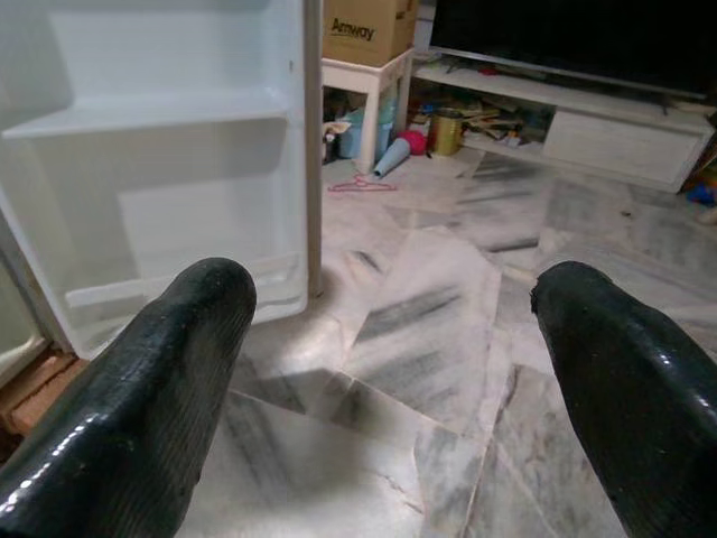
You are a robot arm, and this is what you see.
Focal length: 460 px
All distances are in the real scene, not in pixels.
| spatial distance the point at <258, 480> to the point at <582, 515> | 22.8 in. |
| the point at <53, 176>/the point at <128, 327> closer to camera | The point at <128, 327>. |
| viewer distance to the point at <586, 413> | 3.3 in. |
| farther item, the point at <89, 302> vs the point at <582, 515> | The point at <582, 515>. |
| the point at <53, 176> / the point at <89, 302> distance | 6.5 in. |
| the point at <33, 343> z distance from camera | 27.5 in. |
